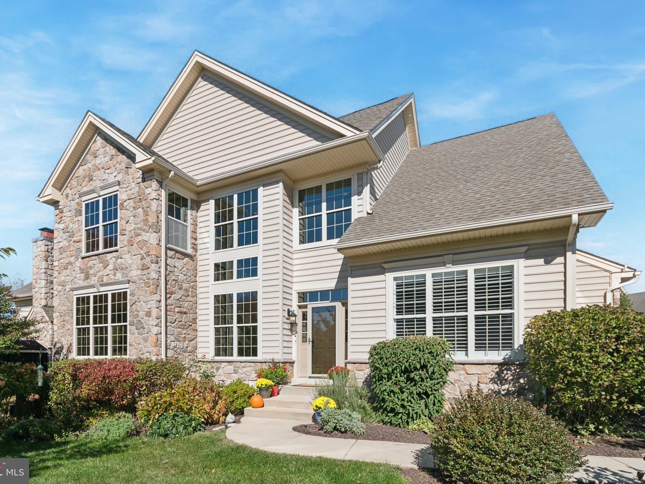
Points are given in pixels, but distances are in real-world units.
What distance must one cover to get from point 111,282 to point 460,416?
10.7 m

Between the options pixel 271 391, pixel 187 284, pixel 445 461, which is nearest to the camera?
pixel 445 461

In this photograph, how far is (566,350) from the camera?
7.30 meters

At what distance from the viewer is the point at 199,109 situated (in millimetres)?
14178

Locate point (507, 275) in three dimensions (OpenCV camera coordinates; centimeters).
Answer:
(388, 70, 939)

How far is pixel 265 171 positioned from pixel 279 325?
171 inches

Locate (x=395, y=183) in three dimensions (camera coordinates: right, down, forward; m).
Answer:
(2.19, -1.76, 13.32)

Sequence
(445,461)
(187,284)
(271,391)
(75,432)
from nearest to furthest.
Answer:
(445,461), (75,432), (271,391), (187,284)

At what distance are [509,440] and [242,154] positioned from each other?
417 inches

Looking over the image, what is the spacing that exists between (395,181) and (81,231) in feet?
32.9

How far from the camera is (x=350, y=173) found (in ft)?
40.1

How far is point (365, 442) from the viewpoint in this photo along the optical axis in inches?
289

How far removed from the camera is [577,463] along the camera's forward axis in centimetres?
513

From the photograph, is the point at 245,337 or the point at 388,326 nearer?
the point at 388,326

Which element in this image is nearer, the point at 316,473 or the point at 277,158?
the point at 316,473

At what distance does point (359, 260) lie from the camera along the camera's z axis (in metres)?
11.2

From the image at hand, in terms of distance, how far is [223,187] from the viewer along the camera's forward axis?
1363 centimetres

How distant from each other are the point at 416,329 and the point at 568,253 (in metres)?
3.52

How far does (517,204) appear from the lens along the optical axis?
367 inches

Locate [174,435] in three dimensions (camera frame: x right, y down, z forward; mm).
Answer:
(-2788, 3659, 8296)

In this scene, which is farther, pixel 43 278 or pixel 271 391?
pixel 43 278

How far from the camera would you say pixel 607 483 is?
5148 mm

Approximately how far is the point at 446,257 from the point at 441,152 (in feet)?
18.4
